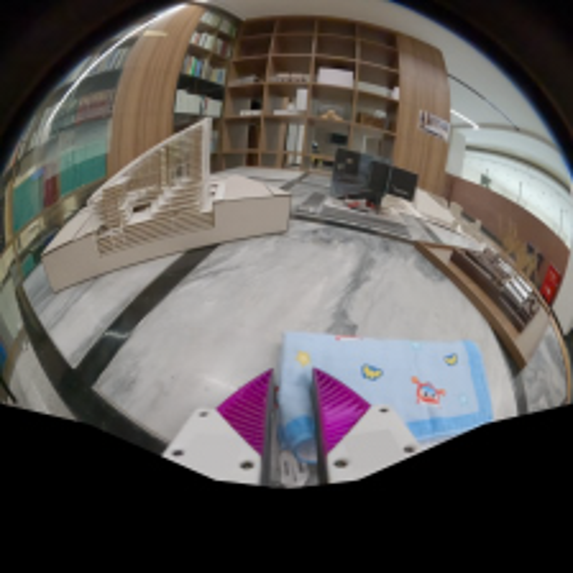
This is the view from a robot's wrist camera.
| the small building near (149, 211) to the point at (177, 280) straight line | 164 mm |
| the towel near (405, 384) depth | 179 mm |
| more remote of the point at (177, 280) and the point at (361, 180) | the point at (361, 180) |
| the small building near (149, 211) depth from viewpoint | 346 mm |
